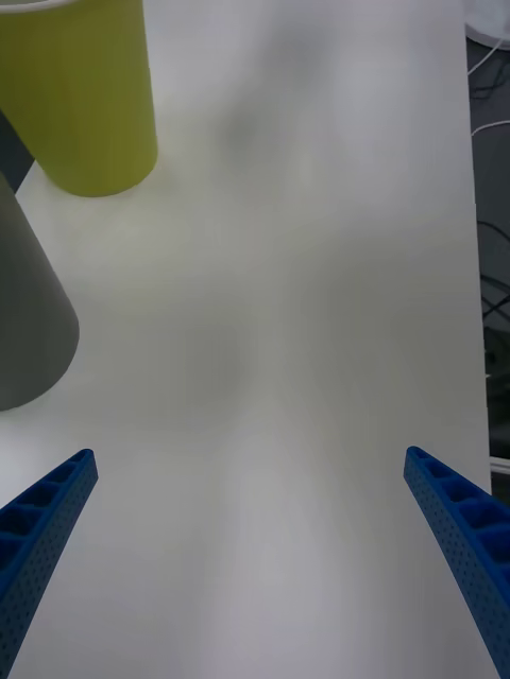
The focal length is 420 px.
the depth at the spot at 381,588, in mm?
361 millimeters
Does the spot at 371,15 appear closer to the camera than the spot at 487,347 in this picture? Reply YES or NO.
YES
What's the depth of the spot at 245,415 in this frame, in mm?
425 millimeters
Would the spot at 216,489 be farther from the viewpoint than the spot at 28,284? Reply YES or NO.
YES
What's the distance from my viewpoint to the spot at 456,658, in mm?
341 millimeters
What is the true 3D distance from the spot at 487,347 to the spot at 28,284, in mm?
1064 millimeters
